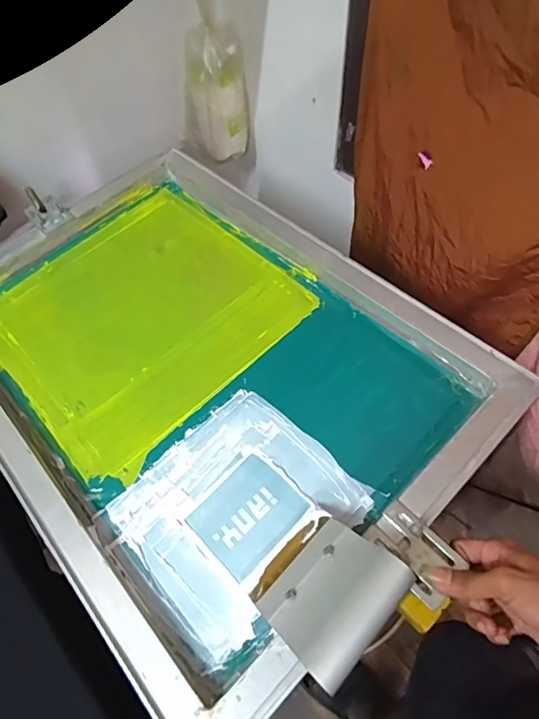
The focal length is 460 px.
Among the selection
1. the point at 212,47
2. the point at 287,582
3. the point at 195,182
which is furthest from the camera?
the point at 212,47

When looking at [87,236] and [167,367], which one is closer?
[167,367]

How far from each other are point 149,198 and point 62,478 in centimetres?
46.0

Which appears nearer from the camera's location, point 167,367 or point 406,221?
point 167,367

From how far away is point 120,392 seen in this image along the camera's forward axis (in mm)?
549

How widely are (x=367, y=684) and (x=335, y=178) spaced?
1.080 m

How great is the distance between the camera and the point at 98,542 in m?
0.447

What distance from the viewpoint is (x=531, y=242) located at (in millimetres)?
501

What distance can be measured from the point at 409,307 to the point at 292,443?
213 mm

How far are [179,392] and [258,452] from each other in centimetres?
12.1

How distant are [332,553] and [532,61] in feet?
1.605

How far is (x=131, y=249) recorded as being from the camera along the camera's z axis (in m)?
0.682

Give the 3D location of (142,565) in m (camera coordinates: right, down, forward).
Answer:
(-0.122, 0.197, 0.439)

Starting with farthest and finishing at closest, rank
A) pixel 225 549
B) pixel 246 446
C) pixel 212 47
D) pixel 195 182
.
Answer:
pixel 212 47 → pixel 195 182 → pixel 246 446 → pixel 225 549

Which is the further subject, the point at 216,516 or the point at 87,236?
the point at 87,236

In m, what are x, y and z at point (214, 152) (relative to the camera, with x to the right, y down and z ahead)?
(-0.113, -0.424, 0.941)

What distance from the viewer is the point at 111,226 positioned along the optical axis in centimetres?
71.4

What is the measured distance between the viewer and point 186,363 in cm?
55.6

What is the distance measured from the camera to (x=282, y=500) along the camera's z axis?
459mm

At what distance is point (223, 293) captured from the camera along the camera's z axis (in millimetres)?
611

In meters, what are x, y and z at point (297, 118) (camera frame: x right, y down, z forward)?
(0.051, -0.442, 0.842)

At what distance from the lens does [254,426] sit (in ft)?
1.652

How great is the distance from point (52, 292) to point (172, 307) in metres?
0.188
